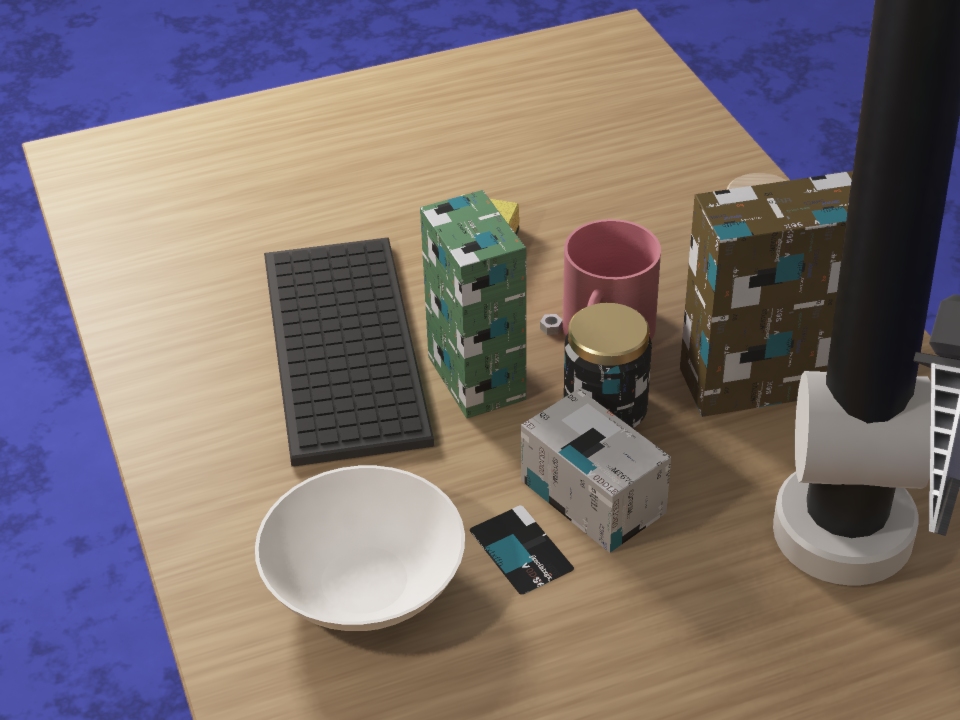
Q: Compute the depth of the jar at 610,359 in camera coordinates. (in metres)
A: 1.40
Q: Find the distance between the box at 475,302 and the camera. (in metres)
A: 1.40
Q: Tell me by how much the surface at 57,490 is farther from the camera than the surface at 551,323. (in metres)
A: 0.77
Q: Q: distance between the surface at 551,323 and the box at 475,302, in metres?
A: 0.20
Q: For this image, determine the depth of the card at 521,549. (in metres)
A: 1.37
